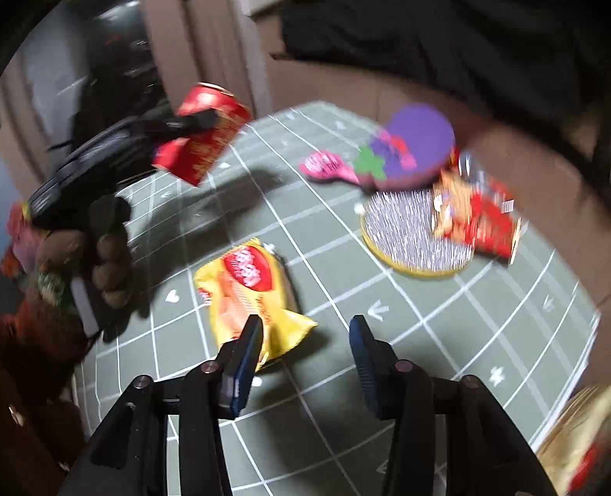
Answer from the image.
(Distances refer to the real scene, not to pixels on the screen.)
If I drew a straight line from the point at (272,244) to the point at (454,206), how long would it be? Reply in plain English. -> The 3D distance between the point at (272,244) and the point at (454,206) comes to 0.158 metres.
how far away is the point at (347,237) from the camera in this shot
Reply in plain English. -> The point at (347,237) lies at roughly 0.203 metres from the camera.
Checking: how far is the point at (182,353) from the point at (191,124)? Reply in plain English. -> The 3D distance between the point at (182,353) and the point at (191,124) comes to 0.172 metres.
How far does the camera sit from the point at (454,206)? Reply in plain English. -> The estimated depth of the point at (454,206) from the camera is 0.163 metres.
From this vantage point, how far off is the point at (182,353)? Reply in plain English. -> Relative to the camera, the point at (182,353) sits at a depth of 0.150 metres.
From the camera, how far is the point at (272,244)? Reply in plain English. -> The point at (272,244) sits 0.208 metres from the camera.
